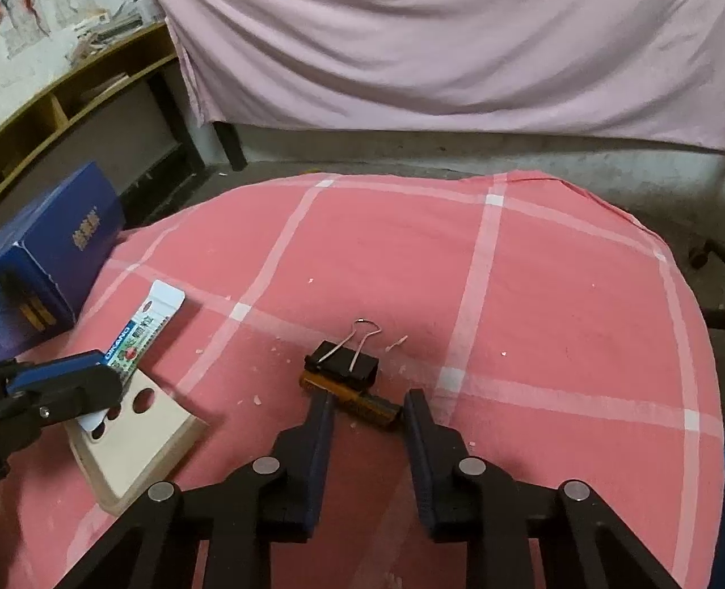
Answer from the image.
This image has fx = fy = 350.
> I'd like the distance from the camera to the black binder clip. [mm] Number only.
129
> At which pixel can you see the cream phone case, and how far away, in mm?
column 138, row 442, 109 millimeters
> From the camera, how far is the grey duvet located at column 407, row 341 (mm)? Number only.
not in the image
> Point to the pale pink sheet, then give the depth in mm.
column 452, row 22, 595 millimeters
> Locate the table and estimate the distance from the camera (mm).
column 564, row 295, 130 millimeters
